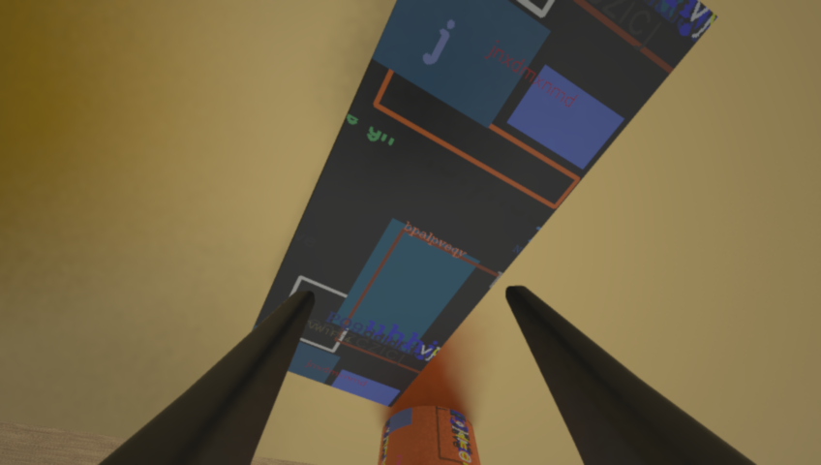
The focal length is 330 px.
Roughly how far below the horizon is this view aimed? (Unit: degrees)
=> 62
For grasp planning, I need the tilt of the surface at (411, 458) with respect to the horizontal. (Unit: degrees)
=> 87
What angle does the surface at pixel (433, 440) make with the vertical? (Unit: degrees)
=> 3
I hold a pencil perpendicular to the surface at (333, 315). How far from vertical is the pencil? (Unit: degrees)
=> 0
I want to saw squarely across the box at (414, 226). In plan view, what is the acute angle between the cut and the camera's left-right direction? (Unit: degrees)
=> 28
